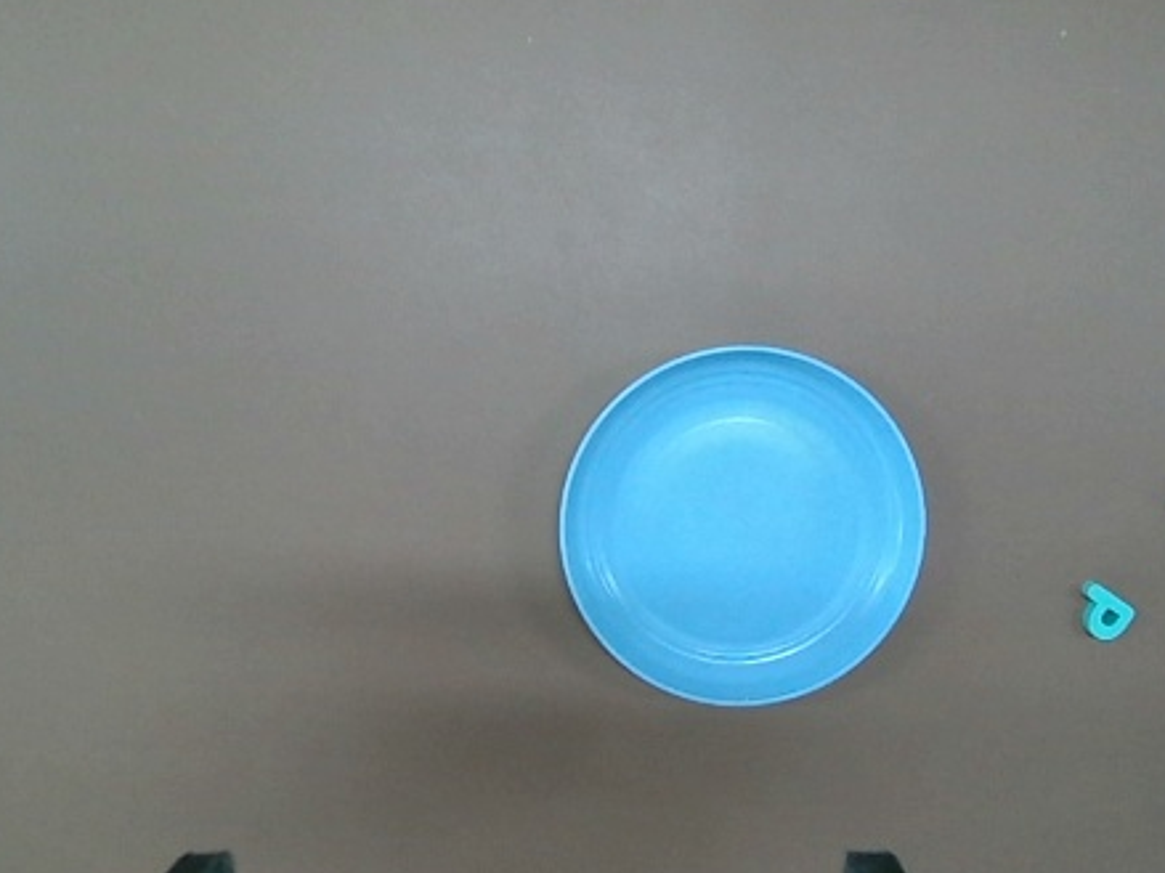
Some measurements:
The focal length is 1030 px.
Query: From this photo, how wide is the blue plate seen at (x=744, y=494)?
A. 358 mm B. 108 mm C. 196 mm
Result: C
Query: Report the depth value at the blue plate seen at (x=744, y=494).
A. 922 mm B. 355 mm C. 572 mm D. 1485 mm
Result: C
